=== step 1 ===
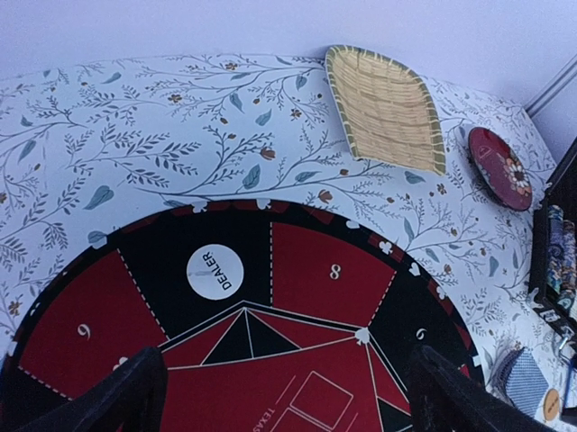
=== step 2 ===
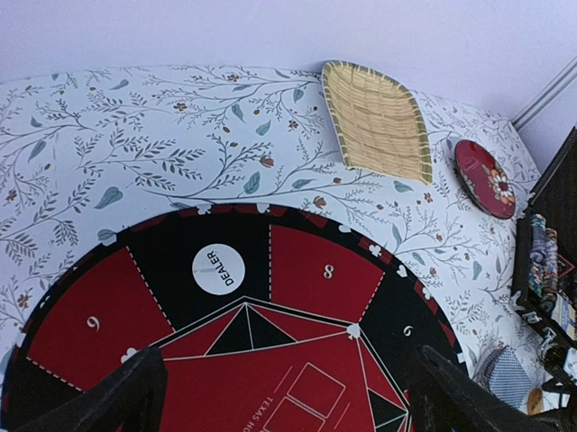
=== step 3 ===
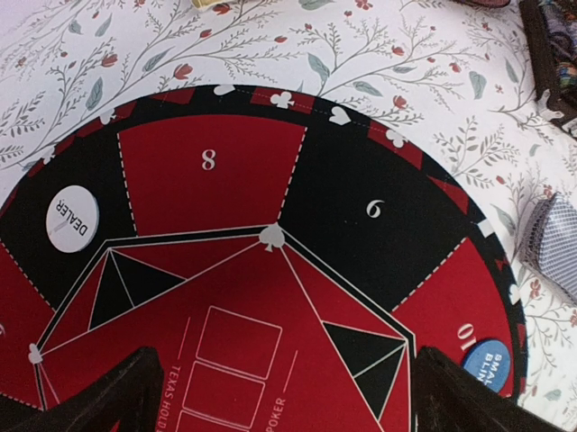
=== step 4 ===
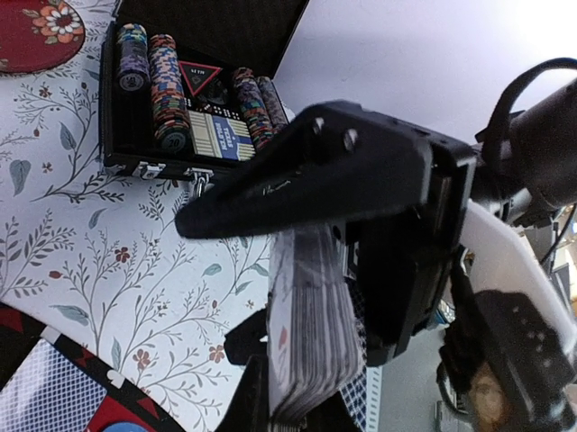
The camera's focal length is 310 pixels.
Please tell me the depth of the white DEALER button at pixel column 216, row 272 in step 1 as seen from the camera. 24.5 cm
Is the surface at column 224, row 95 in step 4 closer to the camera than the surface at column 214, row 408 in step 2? no
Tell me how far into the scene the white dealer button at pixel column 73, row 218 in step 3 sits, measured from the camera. 17.9 cm
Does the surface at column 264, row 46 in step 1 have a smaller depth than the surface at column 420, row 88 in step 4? yes
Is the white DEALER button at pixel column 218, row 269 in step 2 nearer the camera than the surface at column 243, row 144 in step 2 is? yes
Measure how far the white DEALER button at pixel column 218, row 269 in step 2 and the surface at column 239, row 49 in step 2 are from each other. 29.7 cm
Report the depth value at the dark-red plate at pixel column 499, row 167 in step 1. 41.9 cm
